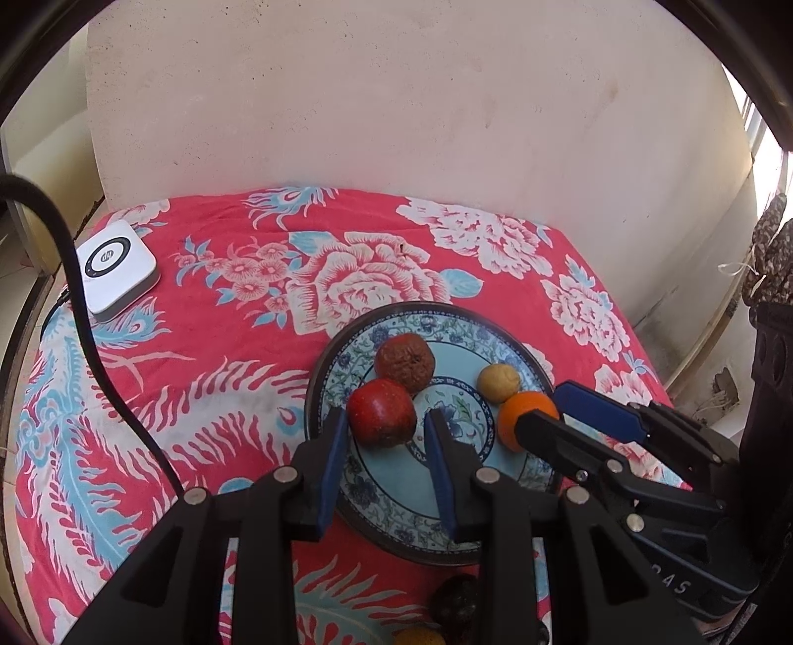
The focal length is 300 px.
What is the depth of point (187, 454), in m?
0.114
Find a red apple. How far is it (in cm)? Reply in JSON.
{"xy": [380, 413], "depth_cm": 12.1}
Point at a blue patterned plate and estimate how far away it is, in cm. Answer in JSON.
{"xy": [397, 496], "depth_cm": 12.6}
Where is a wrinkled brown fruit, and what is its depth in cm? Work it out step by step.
Location: (405, 361)
Edge pixels: (380, 346), (433, 375)
Size in pixels = √((433 − 380)² + (375 − 346)²) = 60 px
Physical size ≈ 2.9 cm
Distance = focal length × physical size / size in pixels = 300 × 2.9 / 60 = 14.5 cm
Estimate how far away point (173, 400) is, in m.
0.126
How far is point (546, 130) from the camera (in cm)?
23.5
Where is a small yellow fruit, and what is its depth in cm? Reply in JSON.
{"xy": [498, 382], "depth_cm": 15.6}
